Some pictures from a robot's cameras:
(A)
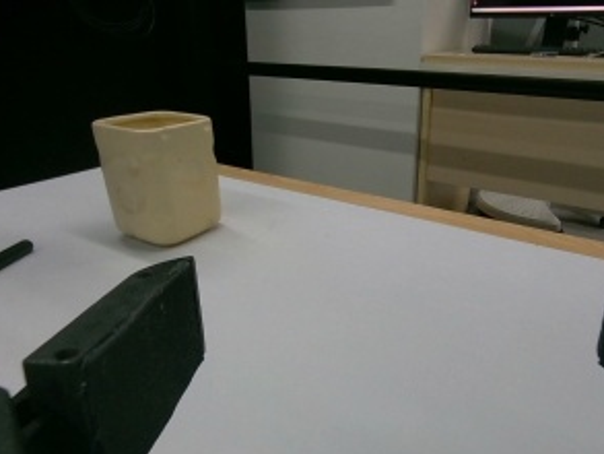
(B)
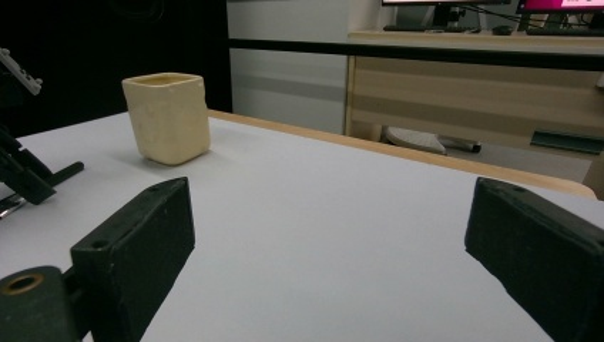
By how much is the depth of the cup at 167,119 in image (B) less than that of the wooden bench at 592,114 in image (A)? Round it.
0.89m
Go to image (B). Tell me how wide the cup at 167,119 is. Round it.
0.10m
